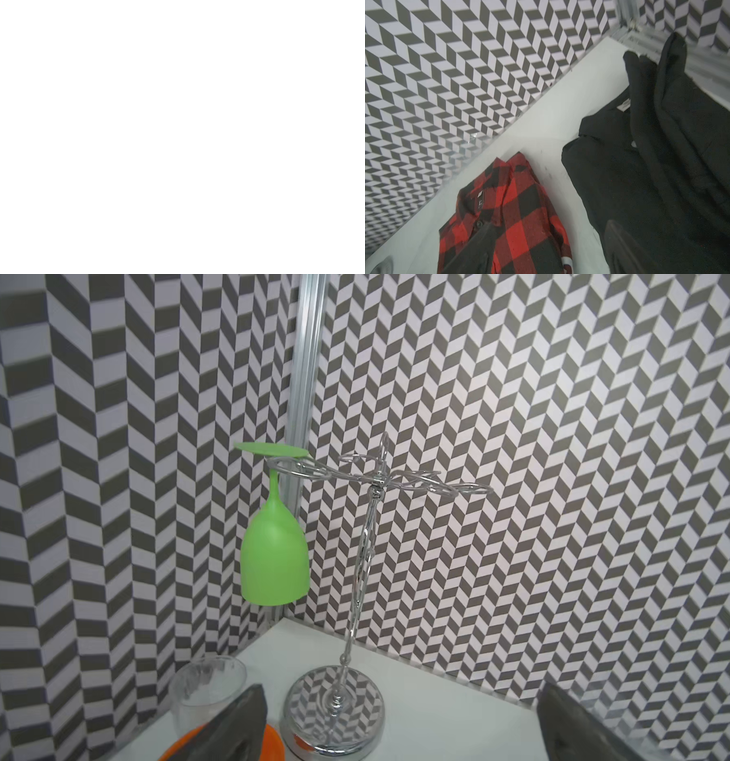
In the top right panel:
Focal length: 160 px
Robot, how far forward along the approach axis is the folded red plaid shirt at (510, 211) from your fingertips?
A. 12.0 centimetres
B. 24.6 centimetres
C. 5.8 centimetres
A.

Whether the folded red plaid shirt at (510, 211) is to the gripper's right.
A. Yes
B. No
B.

